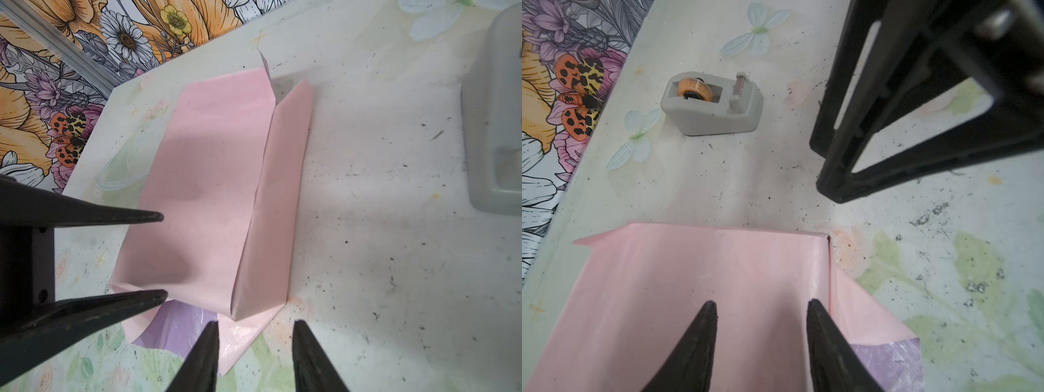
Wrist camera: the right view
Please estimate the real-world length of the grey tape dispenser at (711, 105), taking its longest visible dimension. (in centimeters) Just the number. 12.5
